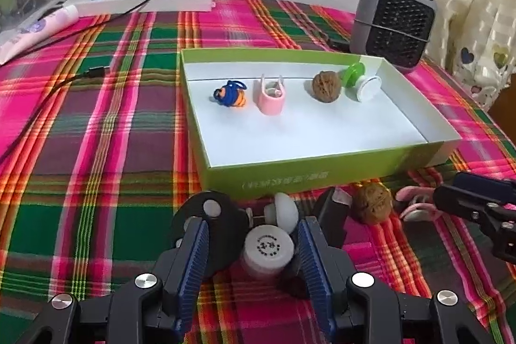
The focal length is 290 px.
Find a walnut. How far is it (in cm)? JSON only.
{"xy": [327, 85], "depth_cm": 26.7}
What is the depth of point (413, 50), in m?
0.34
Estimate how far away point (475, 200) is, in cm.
14.6
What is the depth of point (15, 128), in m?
0.19
